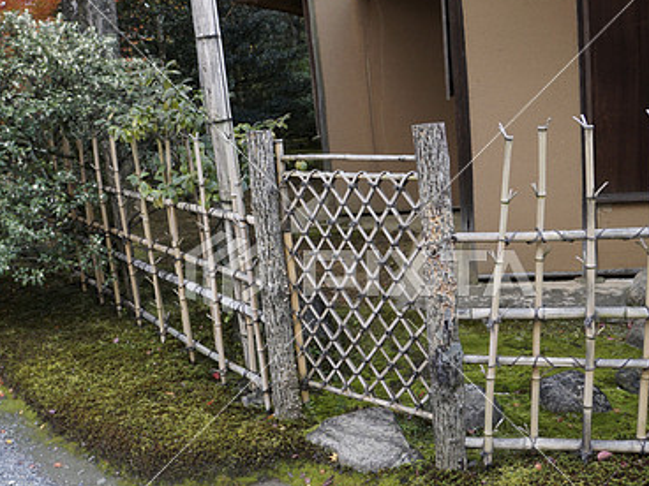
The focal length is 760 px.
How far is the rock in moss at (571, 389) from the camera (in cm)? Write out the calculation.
Edge pixels: (540, 403), (610, 403)
Real size ≈ 38.3 cm
Size in the image = 610 - 540 = 70 px
Distance from the camera = focal length × real size / size in the image = 760 × 38.3 / 70 = 415.8 cm
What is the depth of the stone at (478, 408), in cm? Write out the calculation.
Edge pixels: (470, 383), (470, 433)
Real size ≈ 26.4 cm
Size in the image = 433 - 383 = 50 px
Distance from the camera = focal length × real size / size in the image = 760 × 26.4 / 50 = 401.3 cm
